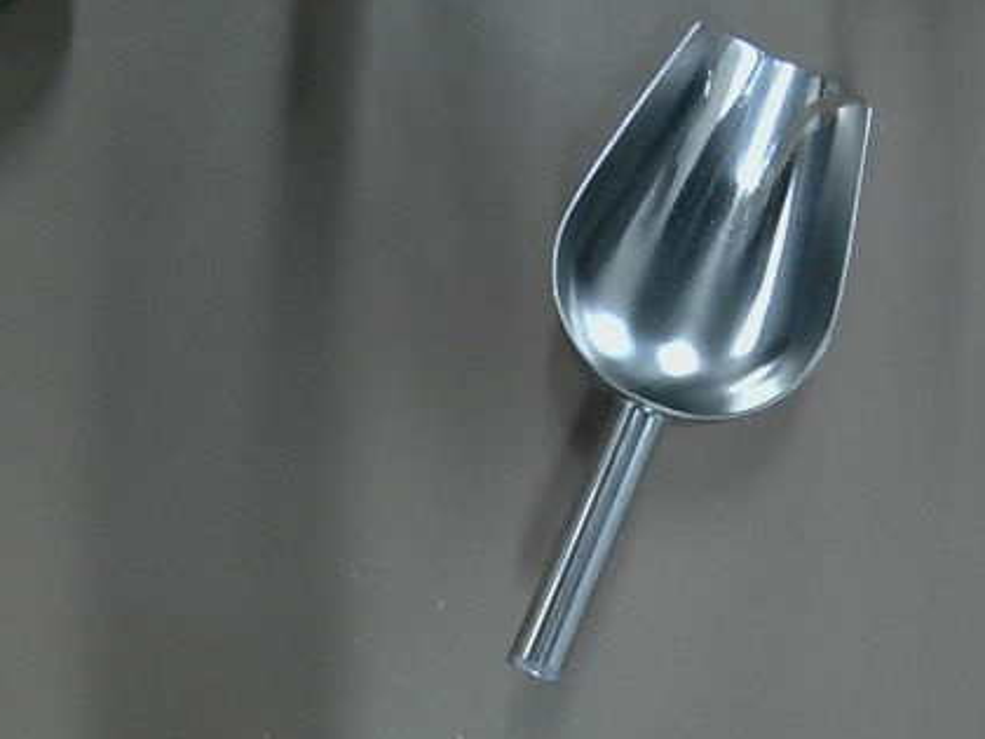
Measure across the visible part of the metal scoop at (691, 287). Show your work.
Physical size ~ 22.4 cm
Endpoints: (512, 647), (801, 68)
Size in the image = sqrt((801 - 512)**2 + (647 - 68)**2) = 647 px
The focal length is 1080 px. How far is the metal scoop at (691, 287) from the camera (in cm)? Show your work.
Distance = focal length * physical size / size in the image = 1080 * 22.4 / 647 = 37.4 cm
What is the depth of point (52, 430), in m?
0.386
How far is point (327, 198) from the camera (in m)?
0.389
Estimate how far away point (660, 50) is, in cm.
39.4
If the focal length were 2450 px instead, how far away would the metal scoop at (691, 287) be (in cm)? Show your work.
Distance = focal length * physical size / size in the image = 2450 * 22.4 / 647 = 84.8 cm
